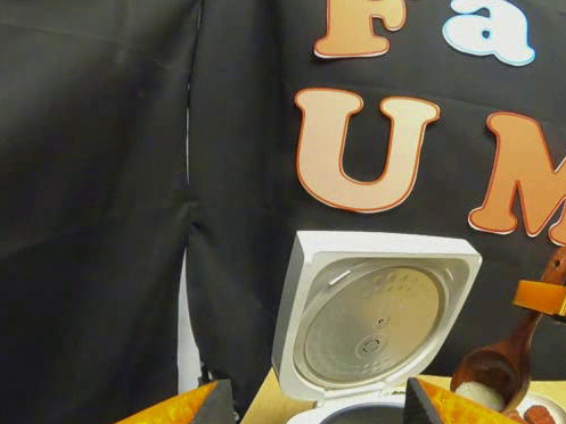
> From the camera's point of view, is the surface at [29, 155] or the surface at [559, 131] farther away?
Options: the surface at [29, 155] | the surface at [559, 131]
the surface at [559, 131]
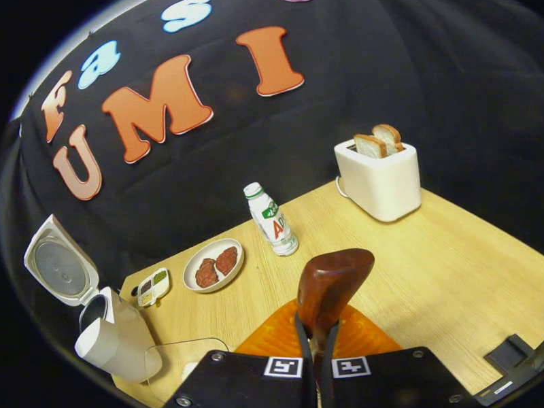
> From the camera's point of view, is the pale wood-grain table at [462, 279] or the green cap at [253, 190] farther away?
Options: the green cap | the pale wood-grain table
the green cap
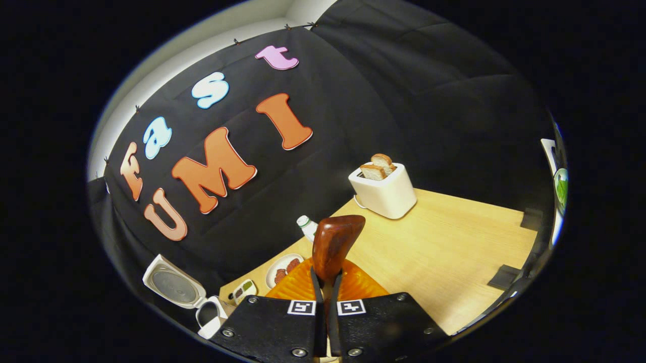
> From the camera's point of view, is the tabletop at [444, 257] or the wooden spoon at [334, 244] farther away?
Options: the wooden spoon | the tabletop
the tabletop
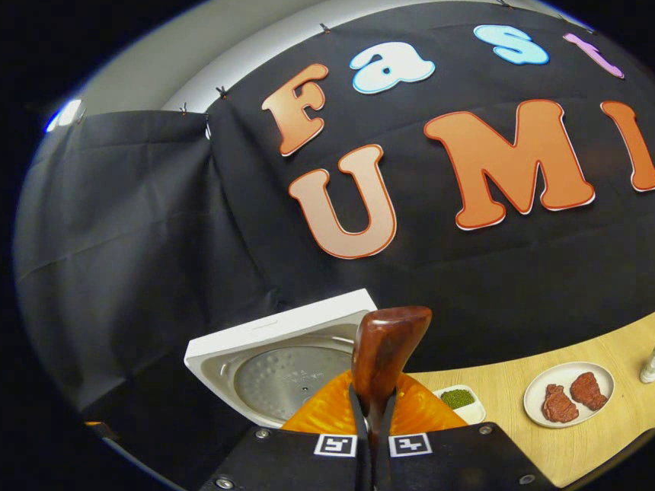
> From the camera's point of view, is the surface at [509, 354] or the surface at [462, 89] farther away?
Options: the surface at [462, 89] | the surface at [509, 354]
the surface at [509, 354]
